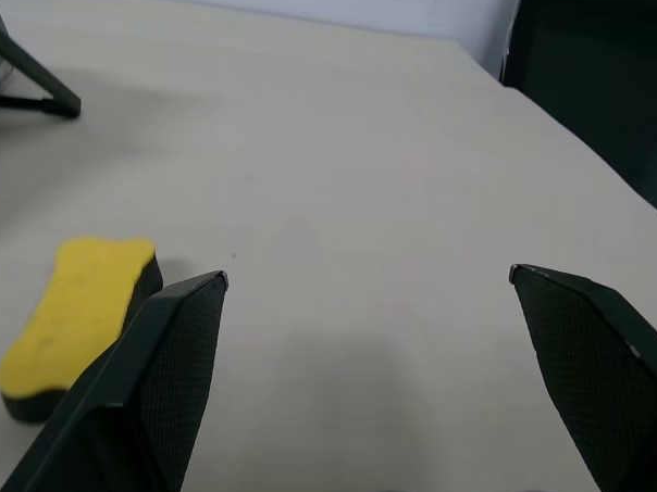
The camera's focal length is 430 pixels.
Q: Distance from camera to the surface at [508, 60]: does it exceed 100 cm?
A: no
Q: Say the depth of the eraser seen at [76, 305]. No need to be exact.
A: roughly 14 cm
Q: Camera-to-surface at [595, 421] range? No need to be exact.
A: roughly 7 cm
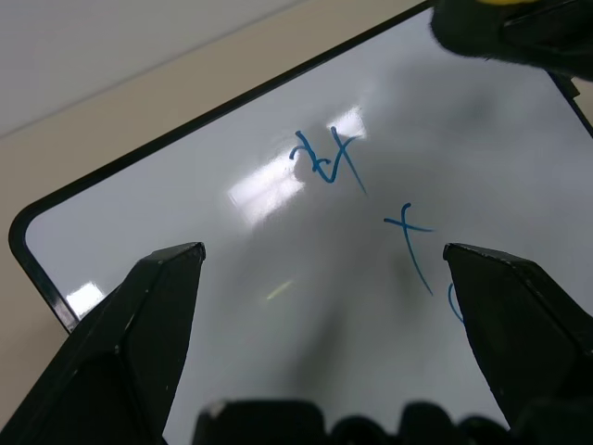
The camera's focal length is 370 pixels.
Q: Distance from camera to the surface at [388, 207]: does it exceed 10 cm?
A: yes
Q: Say the depth of the drawings seen at [326, 160]. No need to be exact.
A: roughly 19 cm
Q: Camera-to-surface at [523, 331] range? No need to be exact.
A: roughly 7 cm
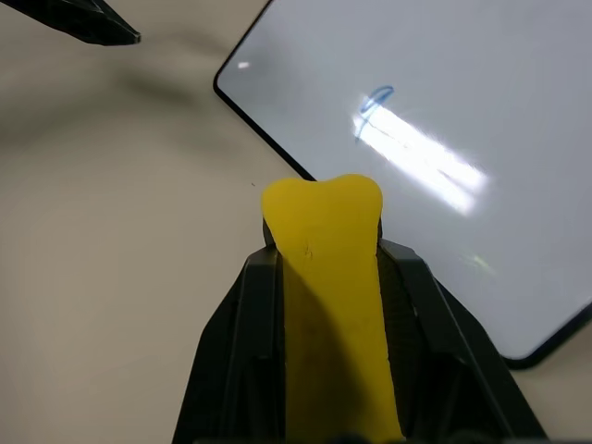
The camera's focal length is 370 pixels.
Q: Distance from camera to the surface at [371, 314]: does it exceed 20 cm?
A: no
Q: Say the depth of the yellow eraser seen at [328, 278]. No need to be exact.
A: roughly 9 cm
Q: Camera-to-surface at [301, 413] range? No need to be exact.
A: roughly 8 cm
